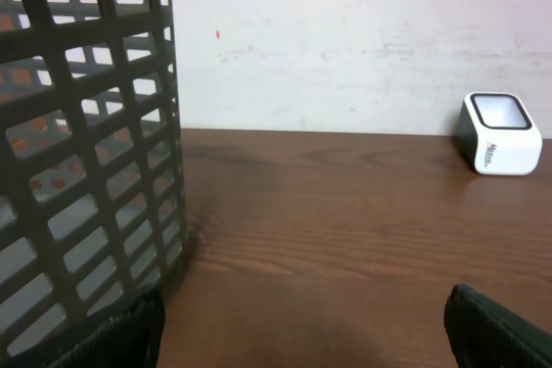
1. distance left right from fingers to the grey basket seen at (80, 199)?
left 11.4 centimetres
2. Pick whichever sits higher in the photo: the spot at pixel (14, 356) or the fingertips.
the fingertips
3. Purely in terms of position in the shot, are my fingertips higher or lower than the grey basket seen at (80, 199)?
lower
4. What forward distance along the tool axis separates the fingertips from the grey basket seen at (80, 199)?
7.7 centimetres
